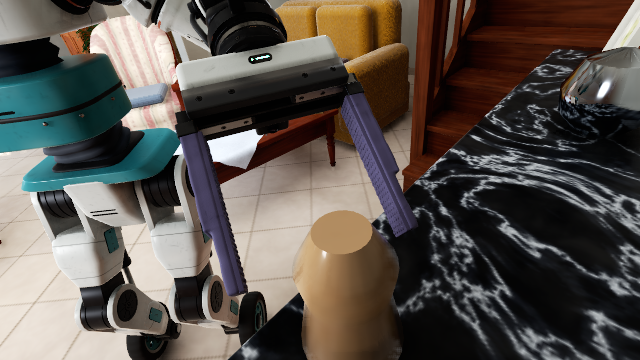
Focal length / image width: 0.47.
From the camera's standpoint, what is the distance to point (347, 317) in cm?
15.6

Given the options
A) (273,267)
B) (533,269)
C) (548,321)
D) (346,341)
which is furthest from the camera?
(273,267)

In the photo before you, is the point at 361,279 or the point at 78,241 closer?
the point at 361,279

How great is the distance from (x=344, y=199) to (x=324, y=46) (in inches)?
63.24

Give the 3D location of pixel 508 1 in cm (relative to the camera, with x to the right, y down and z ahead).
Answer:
(104.8, -99.2, 173.6)

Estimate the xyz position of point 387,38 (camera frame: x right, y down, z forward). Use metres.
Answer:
(0.496, -1.040, 2.296)

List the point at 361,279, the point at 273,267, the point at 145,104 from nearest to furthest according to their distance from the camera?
the point at 361,279, the point at 273,267, the point at 145,104

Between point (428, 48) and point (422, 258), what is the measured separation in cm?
141.7

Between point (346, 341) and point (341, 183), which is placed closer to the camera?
point (346, 341)

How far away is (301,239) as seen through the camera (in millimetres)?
1616

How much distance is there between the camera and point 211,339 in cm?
122.6

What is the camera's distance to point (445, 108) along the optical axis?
183.9 cm

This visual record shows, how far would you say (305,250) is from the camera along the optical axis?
16.3 centimetres

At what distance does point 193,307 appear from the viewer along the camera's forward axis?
2.703 feet

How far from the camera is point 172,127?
89.39 inches

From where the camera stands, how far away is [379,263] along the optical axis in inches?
6.13

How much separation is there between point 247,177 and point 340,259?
2.078m

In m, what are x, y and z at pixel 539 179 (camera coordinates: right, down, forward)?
(0.271, -0.001, 0.385)

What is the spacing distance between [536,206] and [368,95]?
6.170 ft

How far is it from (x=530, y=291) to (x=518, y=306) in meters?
0.021

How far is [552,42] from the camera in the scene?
1.504 m

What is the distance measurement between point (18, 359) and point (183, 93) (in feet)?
5.563

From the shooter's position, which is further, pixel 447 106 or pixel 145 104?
pixel 145 104
